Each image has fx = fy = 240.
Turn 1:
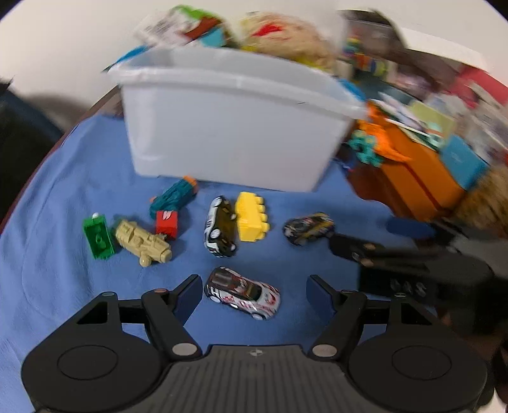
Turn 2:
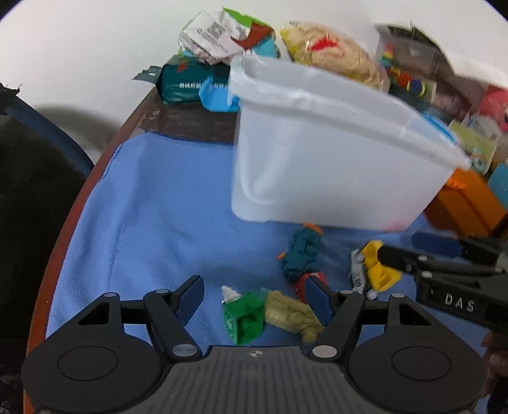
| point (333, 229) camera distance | 0.261 m |
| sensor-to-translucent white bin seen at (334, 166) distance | 0.195 m |
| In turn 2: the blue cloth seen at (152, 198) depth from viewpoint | 0.245 m |
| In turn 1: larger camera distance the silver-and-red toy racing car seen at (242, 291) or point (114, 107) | point (114, 107) |
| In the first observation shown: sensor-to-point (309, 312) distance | 0.204 m |
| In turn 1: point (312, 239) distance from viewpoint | 0.256 m |
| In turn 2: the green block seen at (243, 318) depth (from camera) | 0.147 m |
